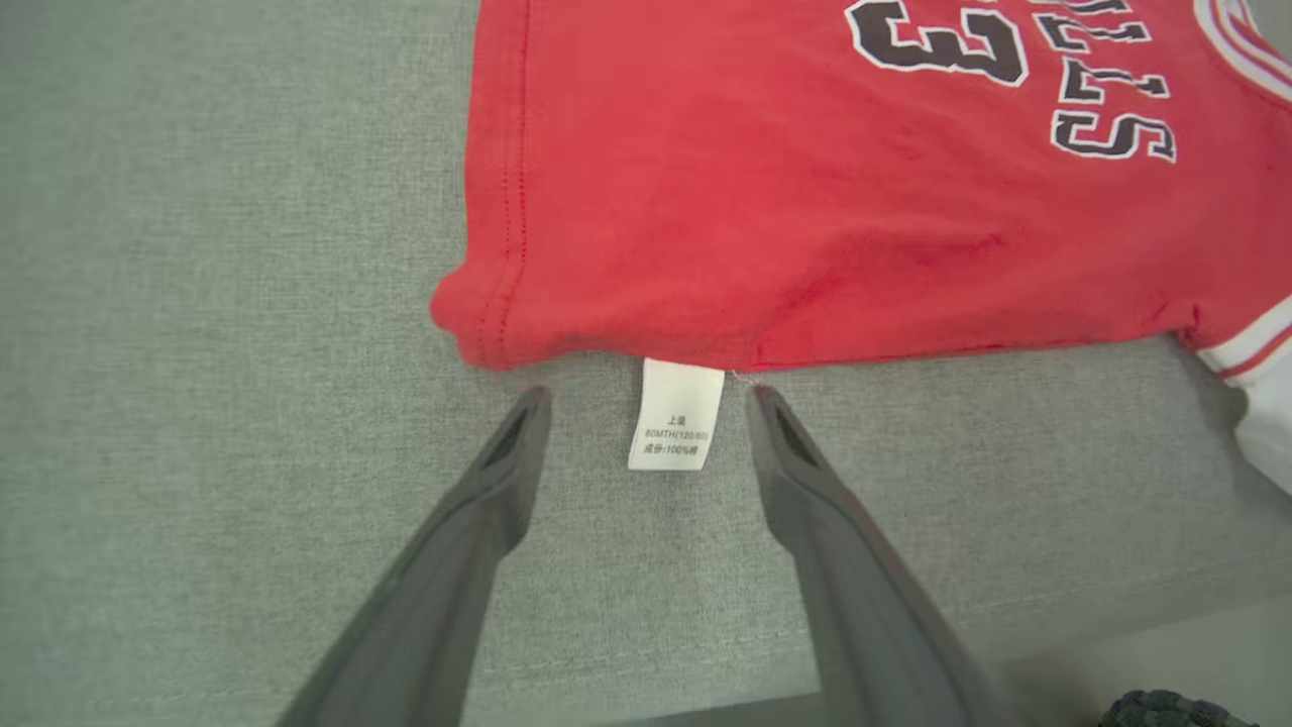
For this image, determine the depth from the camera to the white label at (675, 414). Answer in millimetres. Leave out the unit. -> 149
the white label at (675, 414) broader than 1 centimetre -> yes
